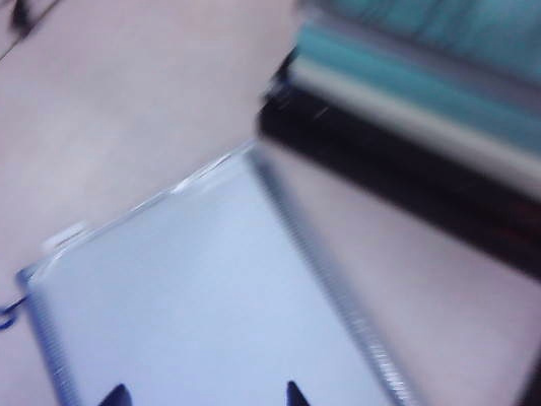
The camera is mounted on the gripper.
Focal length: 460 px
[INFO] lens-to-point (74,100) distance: 490 mm.
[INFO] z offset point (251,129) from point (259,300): 70 mm.
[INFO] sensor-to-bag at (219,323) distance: 377 mm.
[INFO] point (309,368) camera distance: 356 mm.
